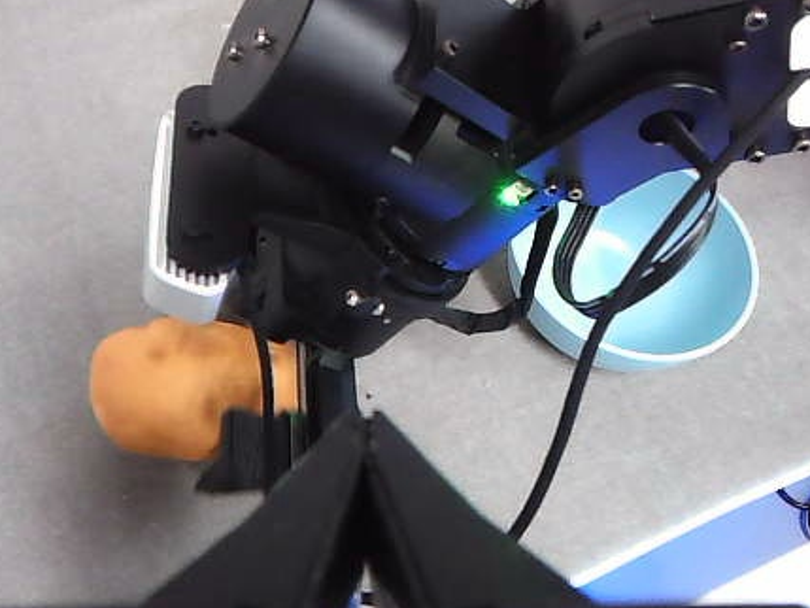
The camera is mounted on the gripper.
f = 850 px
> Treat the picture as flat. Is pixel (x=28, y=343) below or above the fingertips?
above
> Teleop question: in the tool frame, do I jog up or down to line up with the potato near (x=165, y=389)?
down
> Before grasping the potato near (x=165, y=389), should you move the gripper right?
no
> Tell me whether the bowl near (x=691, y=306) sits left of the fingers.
no
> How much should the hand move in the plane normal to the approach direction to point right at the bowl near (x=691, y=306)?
0.161 m to the right, then 0.096 m down
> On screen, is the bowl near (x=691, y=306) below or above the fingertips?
above
